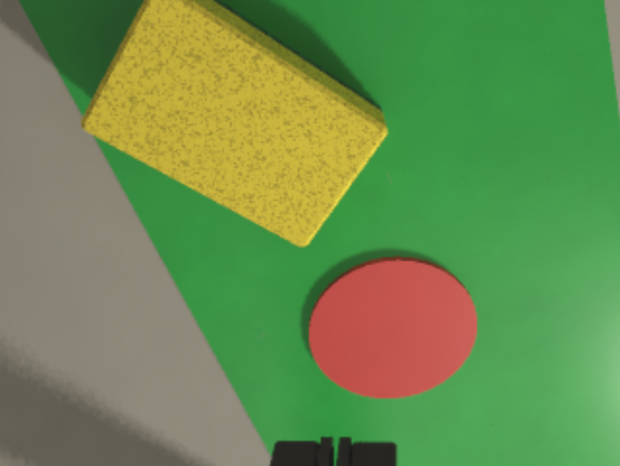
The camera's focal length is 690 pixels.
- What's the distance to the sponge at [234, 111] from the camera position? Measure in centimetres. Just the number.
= 28.1
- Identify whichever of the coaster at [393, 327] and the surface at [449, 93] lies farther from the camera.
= coaster at [393, 327]
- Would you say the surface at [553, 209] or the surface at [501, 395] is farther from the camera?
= surface at [501, 395]
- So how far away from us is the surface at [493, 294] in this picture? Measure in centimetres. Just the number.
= 35.5
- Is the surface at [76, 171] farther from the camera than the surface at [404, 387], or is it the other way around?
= surface at [404, 387]
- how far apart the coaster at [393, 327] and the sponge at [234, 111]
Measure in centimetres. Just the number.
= 14.6
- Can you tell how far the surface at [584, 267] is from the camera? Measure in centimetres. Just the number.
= 34.7
